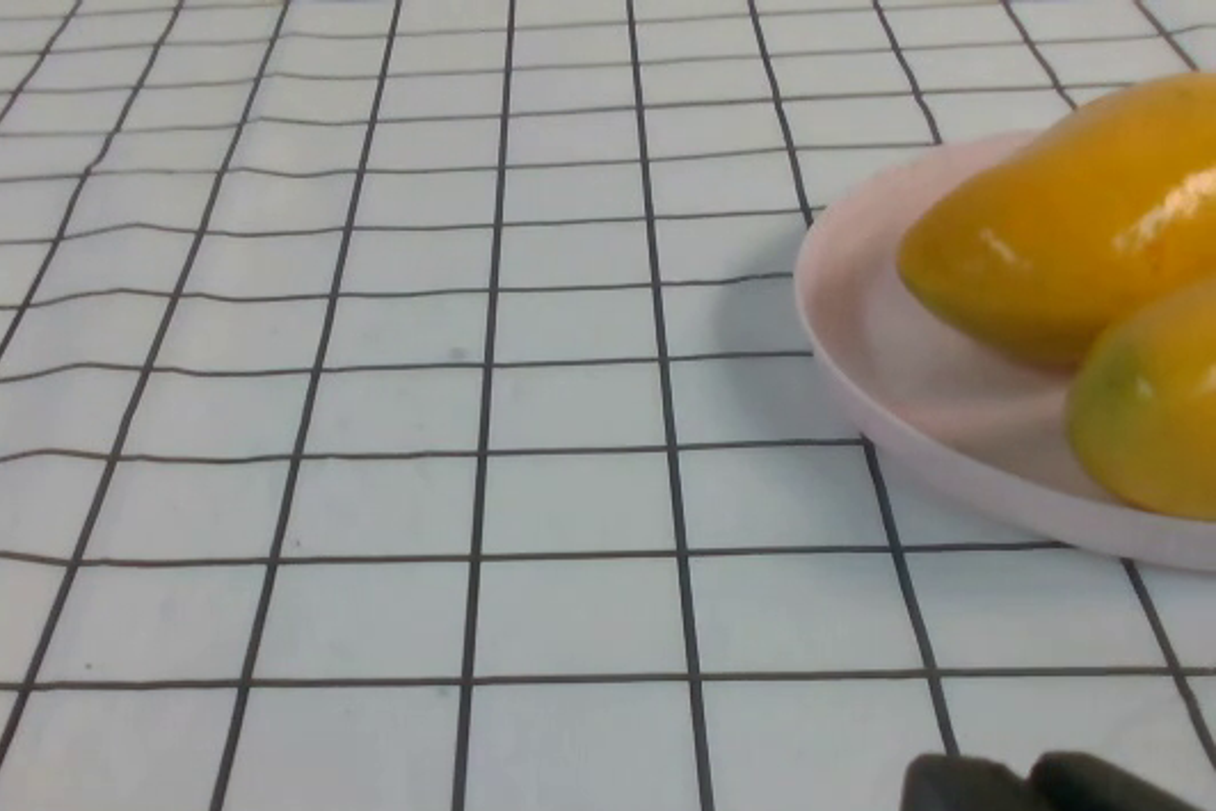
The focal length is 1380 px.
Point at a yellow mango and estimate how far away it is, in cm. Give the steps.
Location: (1141, 398)
Opposite edges: (1141, 309), (1141, 506)
Size in pixels = 506 - 309 = 197 px
Actual size ≈ 4.0 cm
Depth = focal length · actual size / size in pixels = 1380 · 4.0 / 197 = 28.0 cm
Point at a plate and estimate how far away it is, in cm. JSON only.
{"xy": [954, 410], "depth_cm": 34.7}
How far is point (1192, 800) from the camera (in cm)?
25.8
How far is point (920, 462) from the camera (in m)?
0.32
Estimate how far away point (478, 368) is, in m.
0.38
